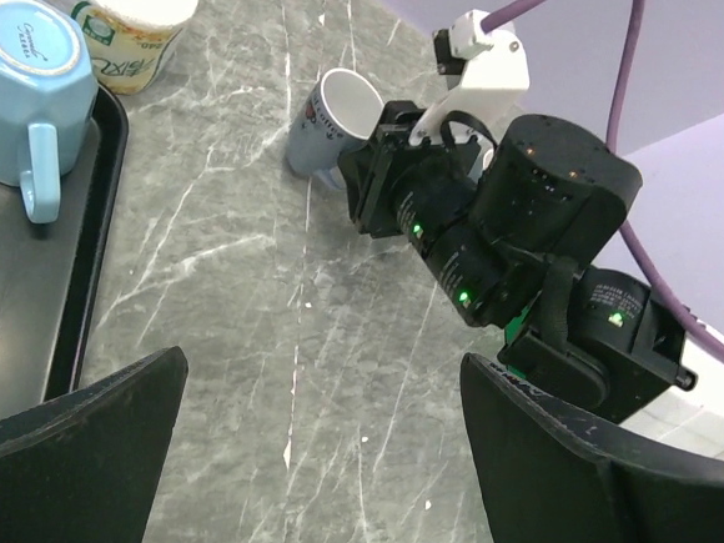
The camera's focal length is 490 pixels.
Which way, left or right, is the correct direction to pan the camera to centre the blue mug at x=18, y=81? Answer in JSON.
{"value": "left"}
Bucketing x into two bins where bin 0 is the right half, which does the blue mug at x=18, y=81 fall in, column 1 or column 0? Answer in JSON.
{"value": "column 1"}
